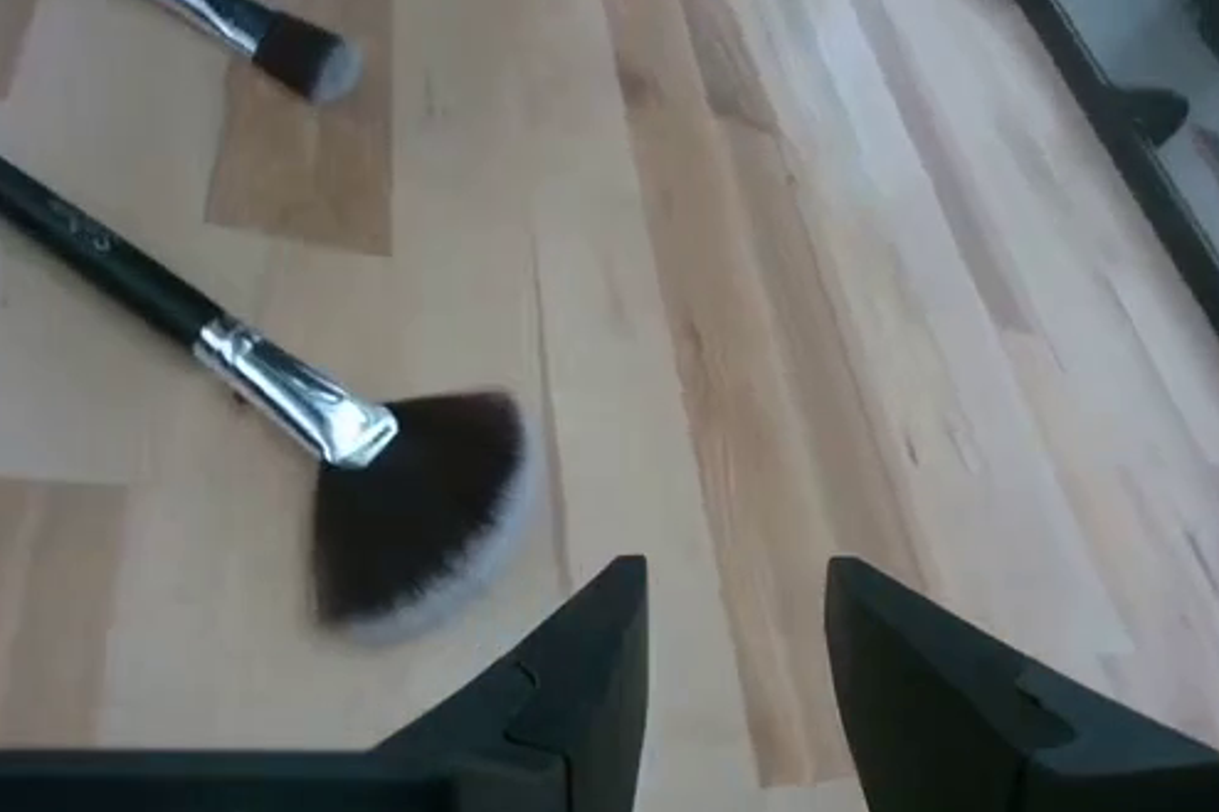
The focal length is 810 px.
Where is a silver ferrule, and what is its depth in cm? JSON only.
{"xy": [344, 428], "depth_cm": 17.9}
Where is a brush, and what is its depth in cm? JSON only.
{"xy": [425, 482], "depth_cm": 19.0}
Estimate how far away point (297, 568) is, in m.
0.17
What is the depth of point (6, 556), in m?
0.14
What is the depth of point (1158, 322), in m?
0.45
